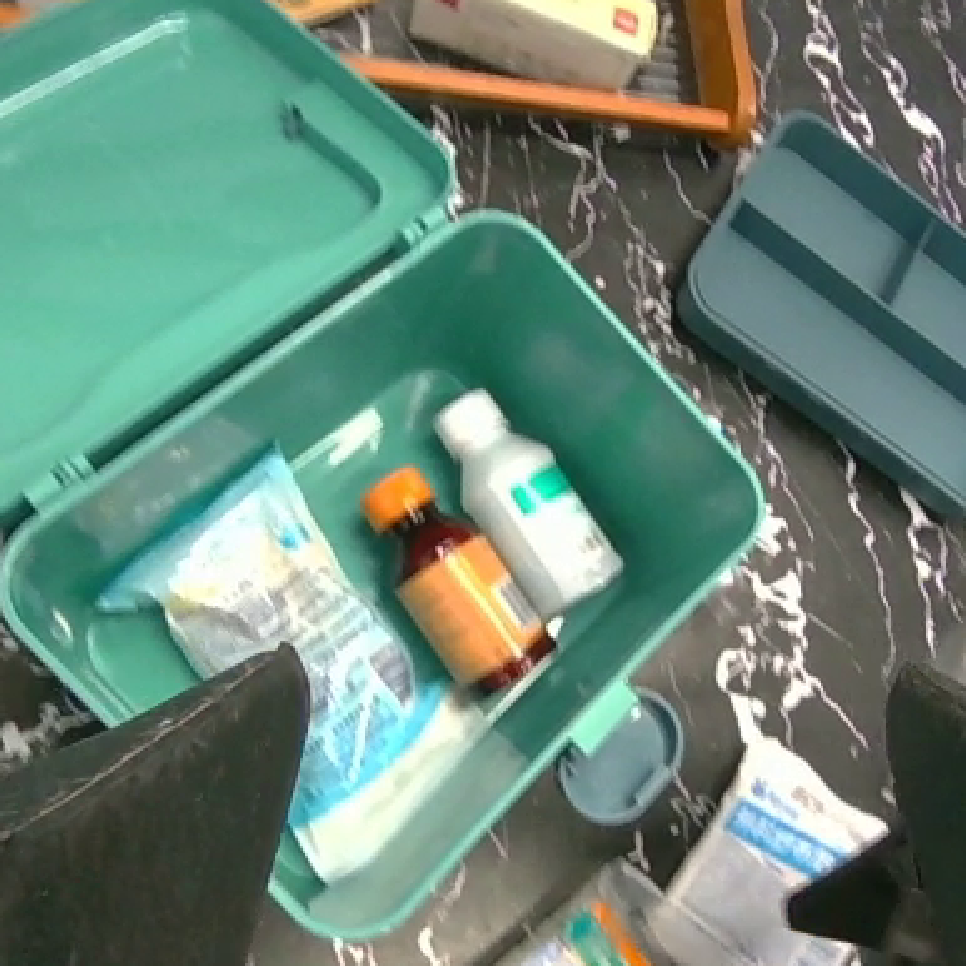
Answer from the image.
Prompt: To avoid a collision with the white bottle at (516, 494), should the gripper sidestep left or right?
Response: right

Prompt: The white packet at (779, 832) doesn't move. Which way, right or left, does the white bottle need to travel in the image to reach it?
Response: right

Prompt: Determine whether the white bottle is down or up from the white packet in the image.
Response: up

